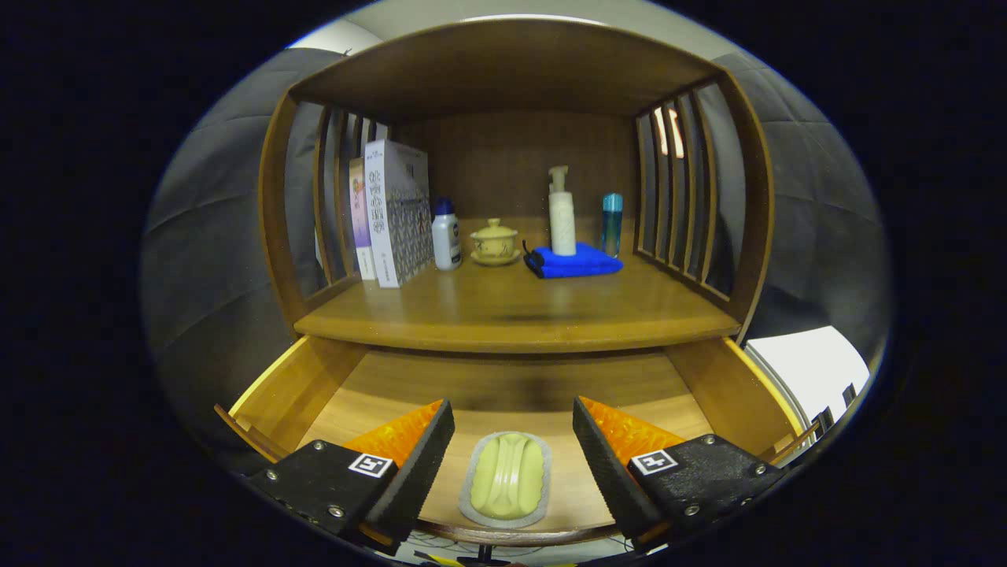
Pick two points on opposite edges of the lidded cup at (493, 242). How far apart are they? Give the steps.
Physical span ≈ 6.8 cm
Opposite edges: (473, 242), (515, 242)
Apparent span = 515 - 473 = 42 px
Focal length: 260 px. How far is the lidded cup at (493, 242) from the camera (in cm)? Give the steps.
Depth = focal length · physical span / apparent span = 260 · 6.8 / 42 = 42.1 cm
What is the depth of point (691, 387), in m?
0.25
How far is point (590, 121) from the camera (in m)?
0.40
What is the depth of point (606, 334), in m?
0.21
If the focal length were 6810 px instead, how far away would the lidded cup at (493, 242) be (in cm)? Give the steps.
Depth = focal length · physical span / apparent span = 6810 · 6.8 / 42 = 1102.6 cm
